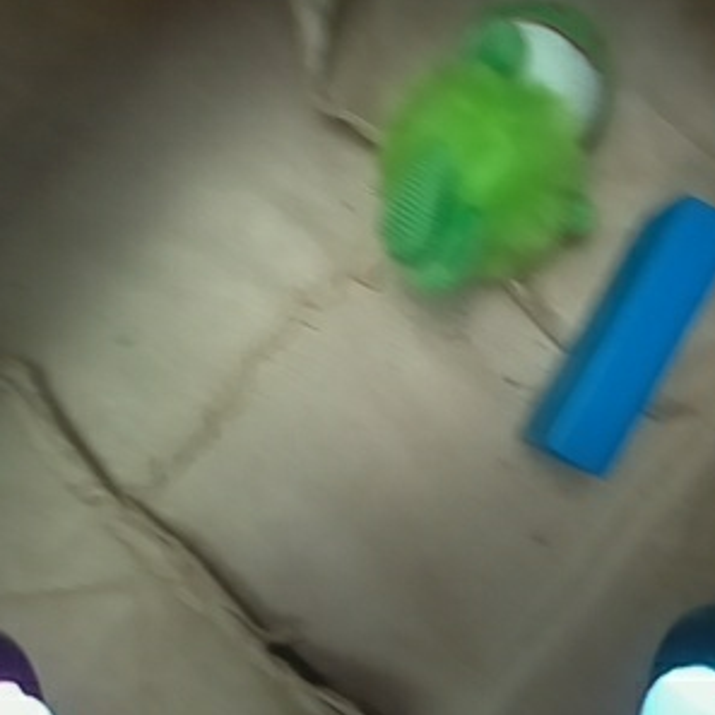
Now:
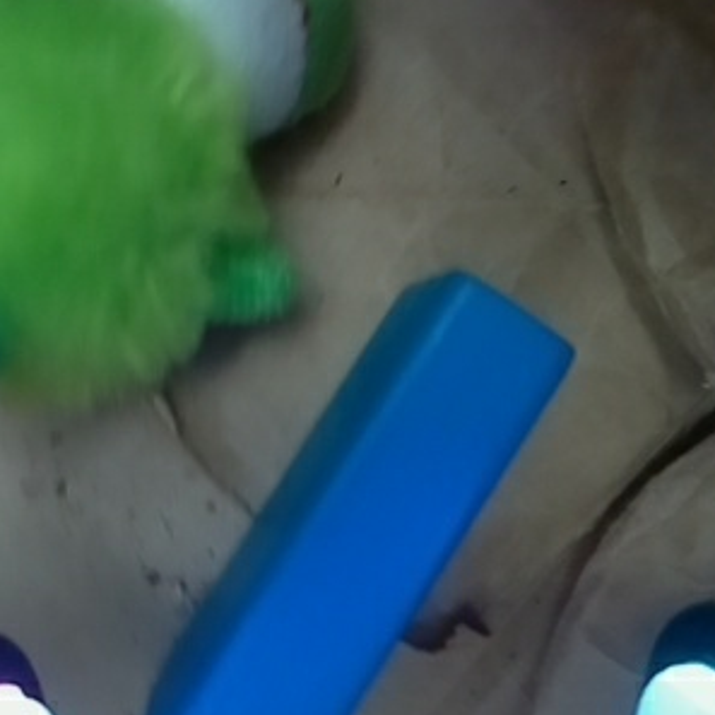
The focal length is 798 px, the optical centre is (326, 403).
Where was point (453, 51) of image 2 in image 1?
[655, 95]
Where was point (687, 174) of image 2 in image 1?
out of view
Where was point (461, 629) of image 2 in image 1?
[681, 408]
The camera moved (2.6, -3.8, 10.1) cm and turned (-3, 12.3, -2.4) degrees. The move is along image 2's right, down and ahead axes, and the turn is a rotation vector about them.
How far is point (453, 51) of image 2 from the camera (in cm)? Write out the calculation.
Match in image 1: (655, 95)
Lens distortion: too large to triangulate
Depth by eye: about 10.8 cm
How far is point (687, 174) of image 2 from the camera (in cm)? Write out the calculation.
Match in image 1: out of view, so can't triangulate
Depth by eye: about 10.0 cm
